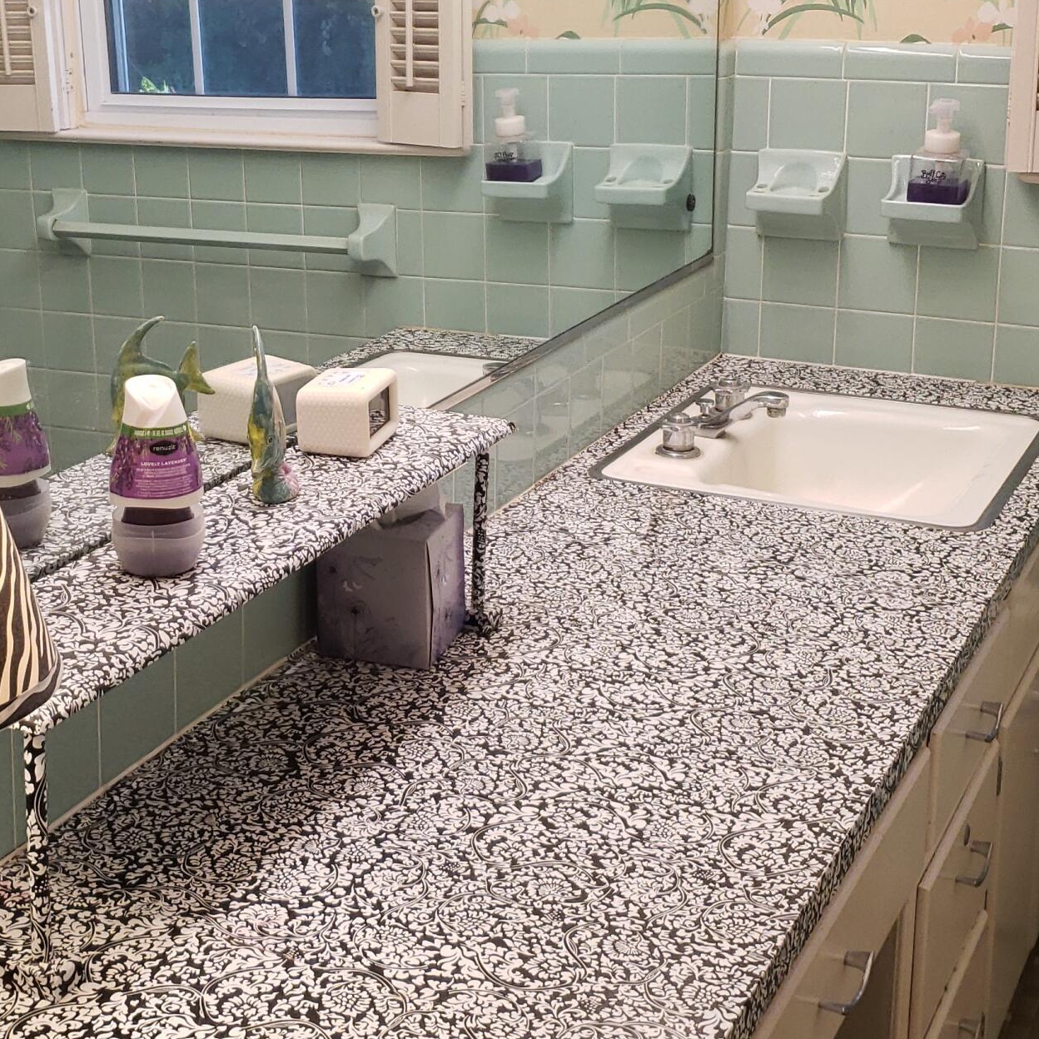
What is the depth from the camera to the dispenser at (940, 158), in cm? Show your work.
Opposite edges: (950, 98), (936, 205)
Real size parallel to the image plane ≈ 14.5 cm
Size in the image = √((950 - 936)² + (205 - 98)²) = 108 px
Focal length ≈ 1880 px
Depth = focal length × real size / size in the image = 1880 × 14.5 / 108 = 252.4 cm
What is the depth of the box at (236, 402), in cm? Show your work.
Opposite edges: (204, 371), (320, 371)
Real size parallel to the image plane ≈ 10.3 cm
Size in the image = 320 - 204 = 116 px
Depth = focal length × real size / size in the image = 1880 × 10.3 / 116 = 166.9 cm
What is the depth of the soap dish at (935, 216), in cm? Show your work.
Opposite edges: (880, 203), (983, 203)
Real size parallel to the image plane ≈ 14.2 cm
Size in the image = 983 - 880 = 103 px
Depth = focal length × real size / size in the image = 1880 × 14.2 / 103 = 259.2 cm
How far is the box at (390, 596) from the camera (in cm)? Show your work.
Opposite edges: (427, 508), (427, 668)
Real size parallel to the image plane ≈ 14.9 cm
Size in the image = 668 - 508 = 160 px
Depth = focal length × real size / size in the image = 1880 × 14.9 / 160 = 175.1 cm
